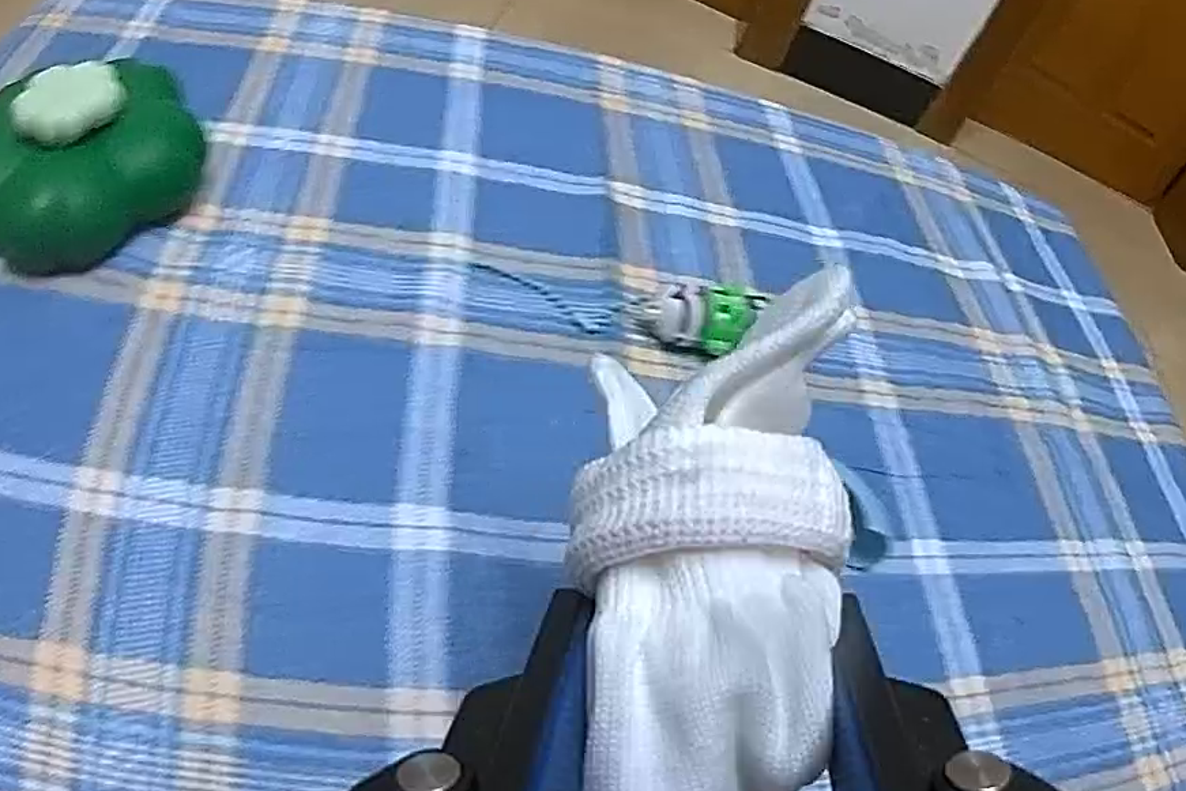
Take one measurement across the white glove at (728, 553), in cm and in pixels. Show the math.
True span ~ 3.7 cm
Opposite edges: (568, 549), (845, 556)
Apparent span = sqrt((845 - 568)**2 + (556 - 549)**2) = 277 px
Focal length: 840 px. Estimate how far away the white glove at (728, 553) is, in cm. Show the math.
Depth = focal length * true span / apparent span = 840 * 3.7 / 277 = 11.2 cm
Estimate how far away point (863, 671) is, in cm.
9.7
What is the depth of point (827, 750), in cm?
9.8
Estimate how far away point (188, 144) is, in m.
0.22
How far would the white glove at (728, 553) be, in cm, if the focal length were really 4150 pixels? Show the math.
Depth = focal length * true span / apparent span = 4150 * 3.7 / 277 = 55.4 cm
